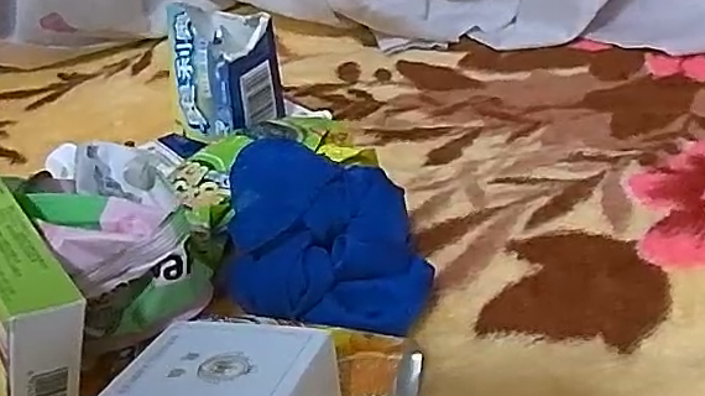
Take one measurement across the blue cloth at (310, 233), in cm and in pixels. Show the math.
Actual size ≈ 8.4 cm
Endpoints: (227, 222), (415, 248)
Apparent size = √((415 − 227)² + (248 − 222)²) = 190 px
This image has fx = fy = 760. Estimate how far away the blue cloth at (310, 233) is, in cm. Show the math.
Distance = focal length × actual size / apparent size = 760 × 8.4 / 190 = 33.6 cm
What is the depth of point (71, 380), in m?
0.261
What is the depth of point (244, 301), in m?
0.344
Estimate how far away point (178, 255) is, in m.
0.296
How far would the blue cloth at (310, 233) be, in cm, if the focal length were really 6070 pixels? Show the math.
Distance = focal length × actual size / apparent size = 6070 × 8.4 / 190 = 268.4 cm
